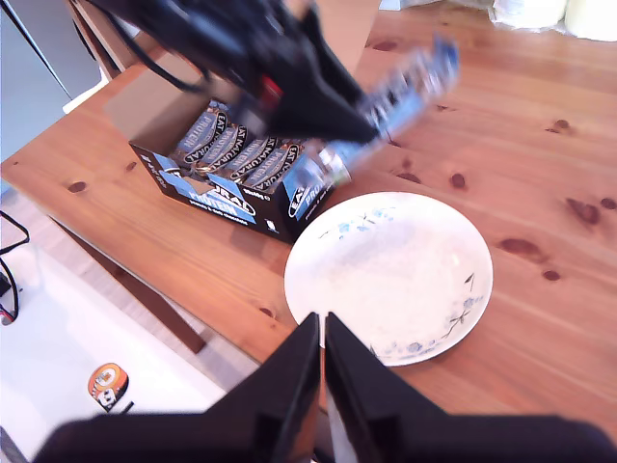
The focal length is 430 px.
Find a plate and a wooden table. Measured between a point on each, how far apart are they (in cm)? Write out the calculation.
Plate: at (386, 281), depth ≈ 43.9 cm
Wooden table: at (540, 145), depth ≈ 51.5 cm
Offset across the image ≈ 24.5 cm
Depth offset = 51.5 − 43.9 = 7.6 cm
Straight-line distance = √(offset across the image² + depth offset²) = √(24.5² + 7.6²) = 25.7 cm
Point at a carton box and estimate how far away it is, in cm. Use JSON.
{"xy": [227, 160], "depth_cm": 55.8}
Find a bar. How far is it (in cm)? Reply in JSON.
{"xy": [386, 101], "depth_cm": 29.5}
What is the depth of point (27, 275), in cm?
53.8
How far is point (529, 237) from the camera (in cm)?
44.4
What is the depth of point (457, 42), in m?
0.677
